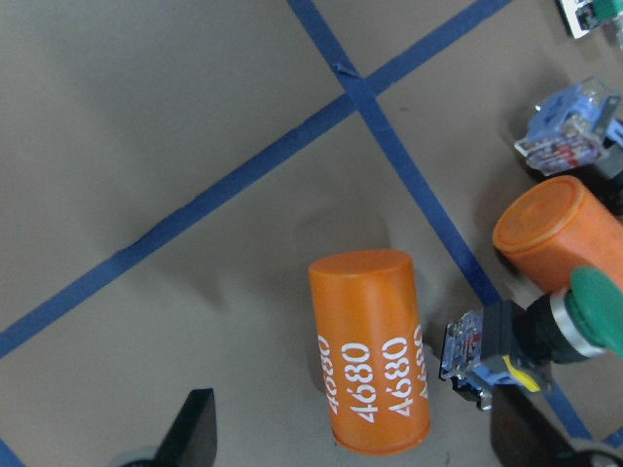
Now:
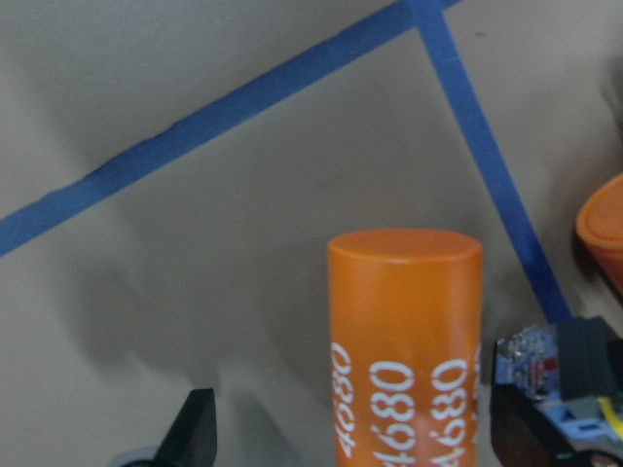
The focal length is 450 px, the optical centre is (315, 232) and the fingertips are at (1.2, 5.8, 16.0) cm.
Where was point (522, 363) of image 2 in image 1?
[460, 339]
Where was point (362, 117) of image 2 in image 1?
[326, 176]
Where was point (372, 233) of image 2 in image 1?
[342, 256]
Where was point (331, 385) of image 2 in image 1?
[321, 365]
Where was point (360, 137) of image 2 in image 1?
[326, 190]
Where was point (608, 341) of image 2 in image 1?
[514, 315]
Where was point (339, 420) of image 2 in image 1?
[327, 389]
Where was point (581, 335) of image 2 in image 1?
[497, 313]
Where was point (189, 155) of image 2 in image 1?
[209, 215]
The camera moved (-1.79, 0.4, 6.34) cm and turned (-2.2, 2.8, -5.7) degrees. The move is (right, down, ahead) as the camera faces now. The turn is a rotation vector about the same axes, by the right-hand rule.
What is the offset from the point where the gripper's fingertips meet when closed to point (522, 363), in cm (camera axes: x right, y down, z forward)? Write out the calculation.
In image 1: (460, 339)
Lens distortion: small
With the camera's turn undone = (460, 339) rotated by (2.2, -2.8, 5.7) degrees = (425, 332)
Disparity in x = 425 - 522 = -97 px
Pixels from centre = 425 - 315 = 110 px
Depth = (focal length * move right - pixels from centre * move ahead) / disparity = (450 * (-1.79) - 110 * 6.34) / (-97) = (-805.5 - 697.4) / (-97) = -1502.9 / (-97) = 15.5 cm
Right of the camera = (x - centre x) * depth / focal length = (522 - 315) * 15.5 / 450 = 7.1 cm
Down from the camera = (y - centre y) * depth / focal length = (363 - 232) * 15.5 / 450 = 4.5 cm
Offset = (right, down, depth) - fingertips = (7.1, 4.5, 15.5) - (1.2, 5.8, 16.0) = (5.9, -1.3, -0.5) cm
Between the fingers? no
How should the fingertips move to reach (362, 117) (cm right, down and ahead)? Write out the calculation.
In image 1: (326, 176)
Lens distortion: small
With the camera's turn undone = (326, 176) rotated by (2.2, -2.8, 5.7) degrees = (310, 159)
Disparity in x = 310 - 362 = -52 px
Pixels from centre = 310 - 315 = -5 px
Depth = (focal length * move right - pixels from centre * move ahead) / disparity = (450 * (-1.79) - (-5) * 6.34) / (-52) = (-805.5 - (-31.7)) / (-52) = -773.8 / (-52) = 14.9 cm
Right of the camera = (x - centre x) * depth / focal length = (362 - 315) * 14.9 / 450 = 1.6 cm
Down from the camera = (y - centre y) * depth / focal length = (117 - 232) * 14.9 / 450 = -3.8 cm
Offset = (right, down, depth) - fingertips = (1.6, -3.8, 14.9) - (1.2, 5.8, 16.0) = (0.4, -9.6, -1.1) cm
Between the fingers? no
